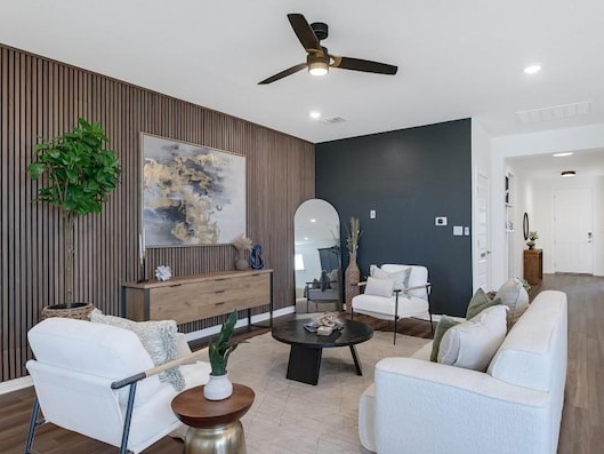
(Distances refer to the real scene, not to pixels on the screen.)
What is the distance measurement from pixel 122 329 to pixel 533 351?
180 centimetres

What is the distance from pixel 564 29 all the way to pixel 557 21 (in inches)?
6.1

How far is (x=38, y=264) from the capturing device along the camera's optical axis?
3.40m

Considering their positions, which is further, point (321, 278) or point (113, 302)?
point (321, 278)

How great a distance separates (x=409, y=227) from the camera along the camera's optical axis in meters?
5.62

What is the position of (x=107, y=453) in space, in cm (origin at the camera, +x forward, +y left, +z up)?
(226, 111, -130)

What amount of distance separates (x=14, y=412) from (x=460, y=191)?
16.7 feet

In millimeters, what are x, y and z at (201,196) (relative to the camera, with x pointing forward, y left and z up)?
(4749, 1188, 362)

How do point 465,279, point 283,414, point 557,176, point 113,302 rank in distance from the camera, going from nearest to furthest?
point 283,414 < point 113,302 < point 465,279 < point 557,176

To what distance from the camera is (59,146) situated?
10.2 feet

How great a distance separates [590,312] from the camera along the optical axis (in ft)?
18.5

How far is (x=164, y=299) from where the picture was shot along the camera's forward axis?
3855mm

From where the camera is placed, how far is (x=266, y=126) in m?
5.61

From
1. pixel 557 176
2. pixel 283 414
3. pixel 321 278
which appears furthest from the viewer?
pixel 557 176

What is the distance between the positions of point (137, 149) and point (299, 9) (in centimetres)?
236

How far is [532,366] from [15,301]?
368 cm

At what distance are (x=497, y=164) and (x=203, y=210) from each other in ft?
15.0

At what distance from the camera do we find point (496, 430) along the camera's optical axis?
1.54 meters

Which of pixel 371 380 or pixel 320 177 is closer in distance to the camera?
pixel 371 380

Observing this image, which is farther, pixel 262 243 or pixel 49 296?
pixel 262 243

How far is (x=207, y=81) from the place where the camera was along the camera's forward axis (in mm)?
3971

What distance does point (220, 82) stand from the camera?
13.1ft

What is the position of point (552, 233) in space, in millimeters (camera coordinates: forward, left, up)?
(10314, -6844, -191)
